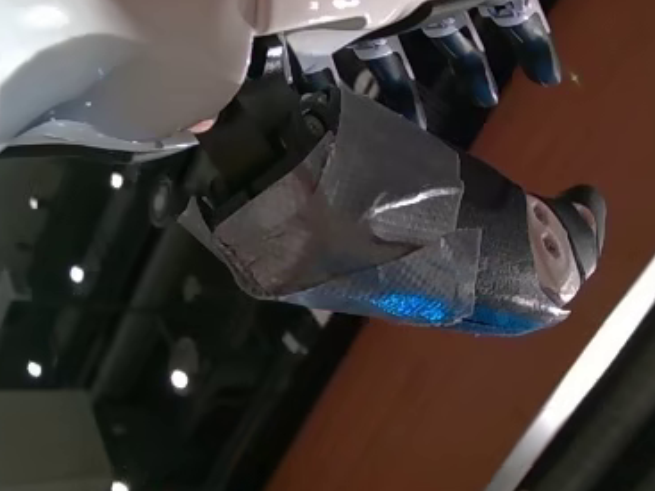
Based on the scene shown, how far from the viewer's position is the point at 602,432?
2855 mm

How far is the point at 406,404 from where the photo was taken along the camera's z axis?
2.556 feet

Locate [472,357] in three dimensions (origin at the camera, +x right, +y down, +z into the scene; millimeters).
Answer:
(149, 115, 714)

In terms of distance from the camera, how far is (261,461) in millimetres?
973

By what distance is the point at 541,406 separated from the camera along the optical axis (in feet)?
2.076

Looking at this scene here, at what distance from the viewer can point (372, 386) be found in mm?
829

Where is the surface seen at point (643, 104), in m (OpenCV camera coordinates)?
(0.284, -0.127, 0.597)

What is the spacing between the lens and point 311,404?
91.0 cm

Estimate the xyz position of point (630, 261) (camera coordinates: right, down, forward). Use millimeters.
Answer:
(262, 14, 583)

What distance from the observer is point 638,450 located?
2737mm

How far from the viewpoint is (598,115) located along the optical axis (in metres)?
0.634

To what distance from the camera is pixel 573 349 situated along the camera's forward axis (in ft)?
2.018
